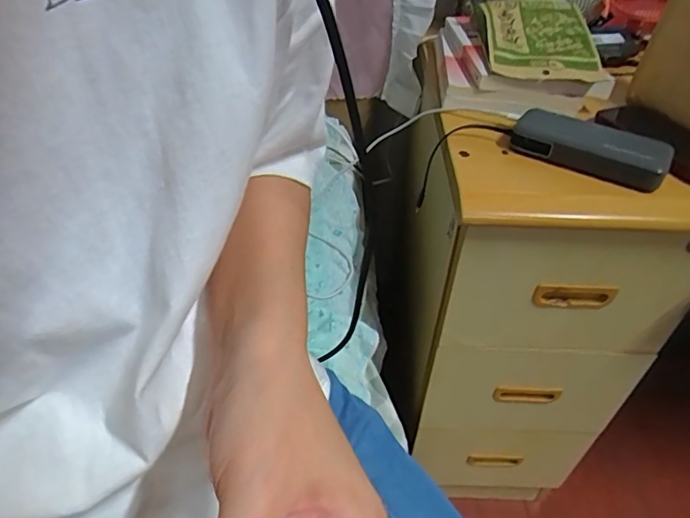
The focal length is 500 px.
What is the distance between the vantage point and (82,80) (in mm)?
185

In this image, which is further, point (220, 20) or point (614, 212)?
point (614, 212)

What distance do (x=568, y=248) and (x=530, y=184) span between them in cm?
8.2

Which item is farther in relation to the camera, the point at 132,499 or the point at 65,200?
the point at 132,499

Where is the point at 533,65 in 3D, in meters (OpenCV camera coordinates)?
(0.248, -0.255, 0.650)

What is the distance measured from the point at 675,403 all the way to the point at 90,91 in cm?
137.8

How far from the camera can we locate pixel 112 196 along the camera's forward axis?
0.212 m

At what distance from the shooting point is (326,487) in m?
0.181

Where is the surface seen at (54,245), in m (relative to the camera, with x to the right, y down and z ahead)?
(-0.114, -0.005, 0.199)

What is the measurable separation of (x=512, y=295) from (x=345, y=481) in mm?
469

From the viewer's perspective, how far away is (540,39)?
68.6 centimetres

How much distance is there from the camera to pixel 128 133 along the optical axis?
0.208 m

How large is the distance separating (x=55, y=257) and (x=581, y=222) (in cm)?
45.8

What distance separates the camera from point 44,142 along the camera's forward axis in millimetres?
181

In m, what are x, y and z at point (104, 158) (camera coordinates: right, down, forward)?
(-0.096, -0.040, 0.203)

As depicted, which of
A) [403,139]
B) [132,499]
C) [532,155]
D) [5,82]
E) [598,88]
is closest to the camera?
[5,82]

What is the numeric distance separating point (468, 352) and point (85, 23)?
590mm

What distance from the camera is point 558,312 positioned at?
61.0 centimetres

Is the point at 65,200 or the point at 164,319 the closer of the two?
the point at 65,200

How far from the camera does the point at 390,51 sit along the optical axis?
0.898m

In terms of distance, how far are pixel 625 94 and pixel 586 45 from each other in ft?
0.327

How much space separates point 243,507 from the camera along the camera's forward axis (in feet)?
0.534

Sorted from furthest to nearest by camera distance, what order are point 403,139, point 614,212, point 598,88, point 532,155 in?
point 403,139, point 598,88, point 532,155, point 614,212
